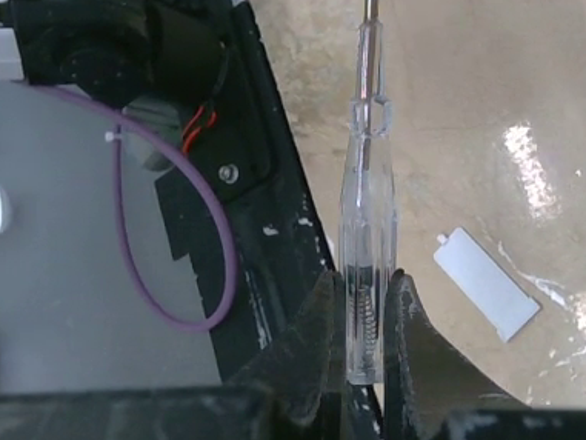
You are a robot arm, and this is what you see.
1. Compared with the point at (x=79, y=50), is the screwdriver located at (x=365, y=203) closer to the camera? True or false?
True.
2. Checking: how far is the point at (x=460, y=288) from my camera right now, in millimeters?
Around 320 millimeters.
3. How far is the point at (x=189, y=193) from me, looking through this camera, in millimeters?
The point at (x=189, y=193) sits about 453 millimeters away.
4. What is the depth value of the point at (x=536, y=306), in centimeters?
29.1 centimeters or so.
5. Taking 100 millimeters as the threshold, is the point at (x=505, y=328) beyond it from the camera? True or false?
True.
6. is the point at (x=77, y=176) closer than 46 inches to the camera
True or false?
True.
